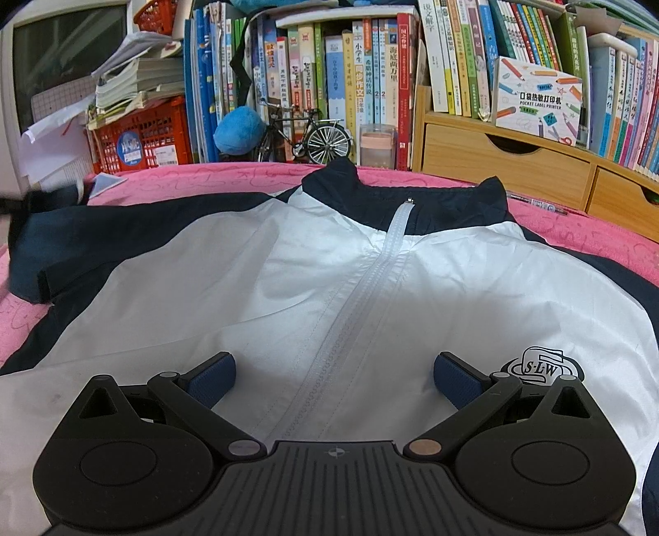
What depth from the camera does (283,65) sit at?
36.4cm

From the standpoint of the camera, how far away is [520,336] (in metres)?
0.145

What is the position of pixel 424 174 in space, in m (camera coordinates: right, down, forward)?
(0.111, -0.138, 0.360)

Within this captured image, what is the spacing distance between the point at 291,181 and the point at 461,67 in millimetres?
291

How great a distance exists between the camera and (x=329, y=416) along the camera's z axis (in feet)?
0.412

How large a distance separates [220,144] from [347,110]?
19.4 cm

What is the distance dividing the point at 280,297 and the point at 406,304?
0.073 metres

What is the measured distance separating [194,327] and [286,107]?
0.379m

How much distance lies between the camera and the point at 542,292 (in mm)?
162

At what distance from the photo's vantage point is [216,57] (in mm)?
350

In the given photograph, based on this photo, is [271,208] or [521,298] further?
[271,208]

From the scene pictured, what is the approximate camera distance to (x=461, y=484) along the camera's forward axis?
41 millimetres

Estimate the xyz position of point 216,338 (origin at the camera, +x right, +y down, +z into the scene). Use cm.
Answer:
(-6.5, 2.9, 15.6)

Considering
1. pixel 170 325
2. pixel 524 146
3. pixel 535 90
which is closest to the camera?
pixel 170 325

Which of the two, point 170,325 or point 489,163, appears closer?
point 170,325

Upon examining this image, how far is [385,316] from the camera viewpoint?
0.538 ft

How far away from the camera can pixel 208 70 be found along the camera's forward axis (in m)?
0.363
